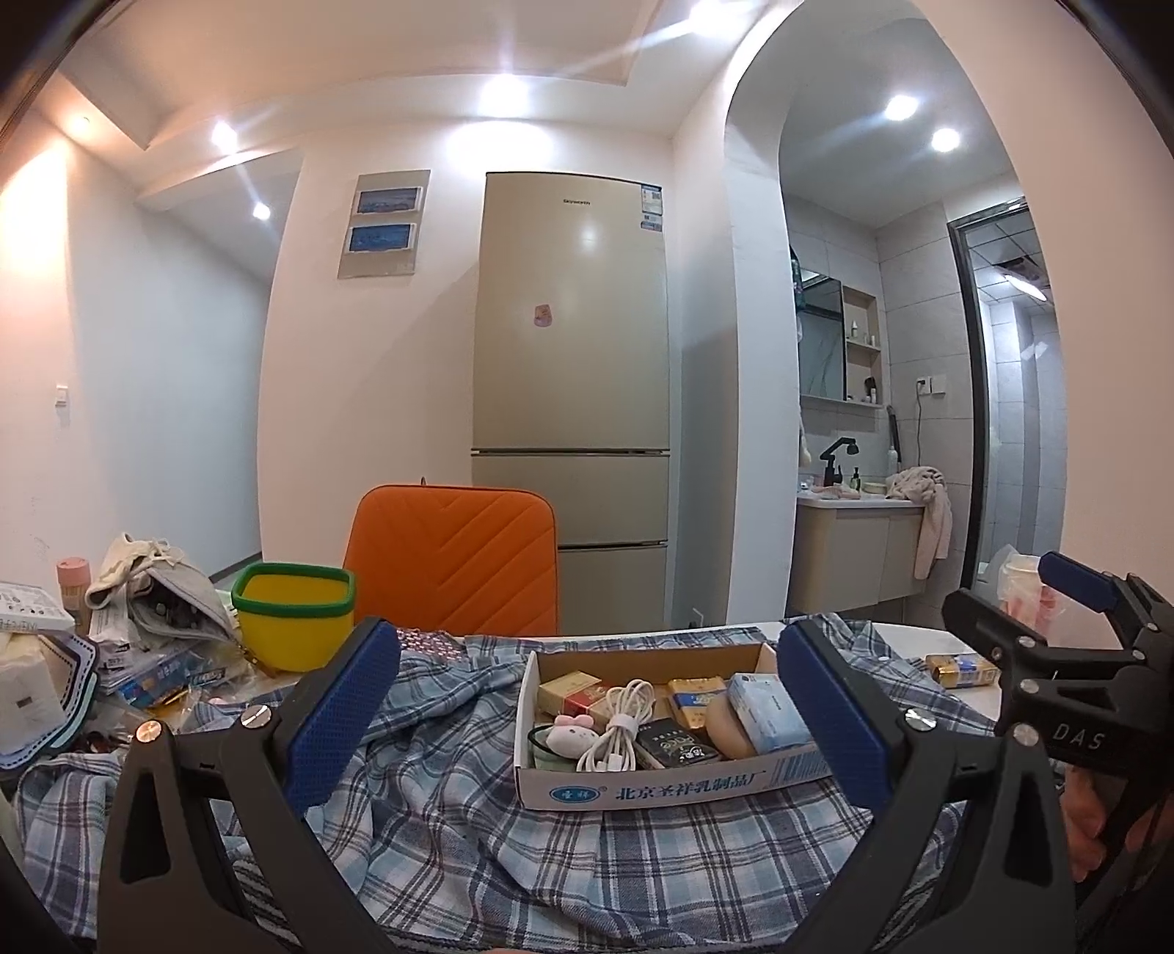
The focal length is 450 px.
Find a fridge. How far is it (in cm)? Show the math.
Pixel: (572, 299)
Endpoints: (473, 402), (668, 405)
Size in the image = √((668 − 473)² + (405 − 402)²) = 195 px
Actual size ≈ 51.0 cm
Distance from the camera = focal length × actual size ÷ size in the image = 450 × 51.0 ÷ 195 = 117.7 cm
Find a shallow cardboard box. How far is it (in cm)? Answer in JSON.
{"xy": [544, 789], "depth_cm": 23.9}
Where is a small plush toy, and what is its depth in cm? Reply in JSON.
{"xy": [572, 733], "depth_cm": 28.3}
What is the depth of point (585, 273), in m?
1.110
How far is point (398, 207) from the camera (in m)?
1.433
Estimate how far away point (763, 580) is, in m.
1.368
